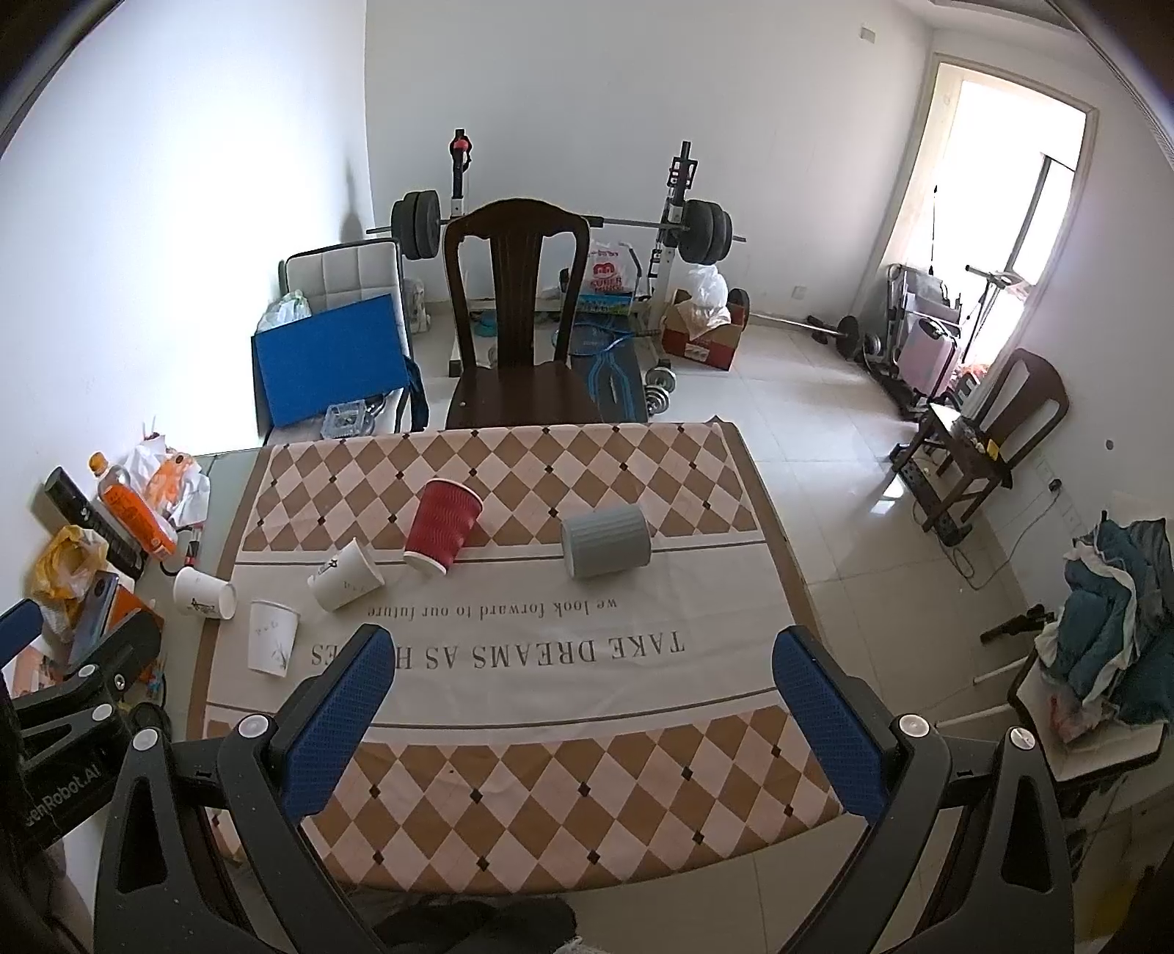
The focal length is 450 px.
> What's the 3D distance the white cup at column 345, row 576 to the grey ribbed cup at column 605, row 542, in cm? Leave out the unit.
33.5
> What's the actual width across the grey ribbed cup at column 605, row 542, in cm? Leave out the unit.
11.2
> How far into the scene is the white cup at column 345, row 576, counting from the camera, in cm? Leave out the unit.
51.2
